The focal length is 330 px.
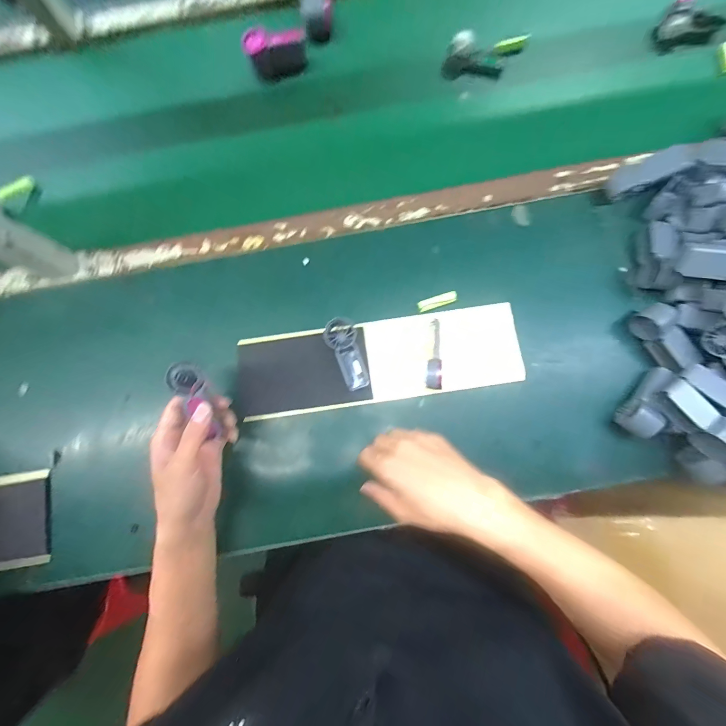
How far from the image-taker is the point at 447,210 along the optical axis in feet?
1.563

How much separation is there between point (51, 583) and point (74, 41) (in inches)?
32.25

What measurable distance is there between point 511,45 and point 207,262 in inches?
22.70

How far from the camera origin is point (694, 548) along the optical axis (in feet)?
1.167

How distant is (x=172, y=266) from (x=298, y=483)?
36.1 centimetres

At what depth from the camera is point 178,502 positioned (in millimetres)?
346

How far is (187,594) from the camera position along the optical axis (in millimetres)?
372

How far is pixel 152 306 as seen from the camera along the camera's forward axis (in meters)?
0.506

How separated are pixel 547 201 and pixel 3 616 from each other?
3.089ft

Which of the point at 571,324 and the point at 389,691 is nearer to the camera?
the point at 389,691

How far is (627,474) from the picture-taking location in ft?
1.357

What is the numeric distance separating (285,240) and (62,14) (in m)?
0.503

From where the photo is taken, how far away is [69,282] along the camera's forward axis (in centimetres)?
50.4

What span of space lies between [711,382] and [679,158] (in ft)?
1.008

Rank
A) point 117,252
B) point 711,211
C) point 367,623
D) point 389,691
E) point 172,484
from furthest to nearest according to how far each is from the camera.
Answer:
point 117,252 > point 711,211 > point 172,484 > point 367,623 > point 389,691

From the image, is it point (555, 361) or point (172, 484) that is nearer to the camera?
point (172, 484)

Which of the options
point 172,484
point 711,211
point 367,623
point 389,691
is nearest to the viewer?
point 389,691

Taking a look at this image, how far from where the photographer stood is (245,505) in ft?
1.402

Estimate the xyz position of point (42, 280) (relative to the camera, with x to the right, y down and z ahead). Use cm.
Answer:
(-47.3, -12.2, 49.3)

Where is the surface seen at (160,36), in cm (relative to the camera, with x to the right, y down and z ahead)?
(-35.7, -57.6, 58.8)

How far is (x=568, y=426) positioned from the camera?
0.433 m

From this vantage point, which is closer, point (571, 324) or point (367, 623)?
point (367, 623)

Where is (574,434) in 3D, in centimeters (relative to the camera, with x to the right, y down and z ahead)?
(27.1, 9.1, 42.9)
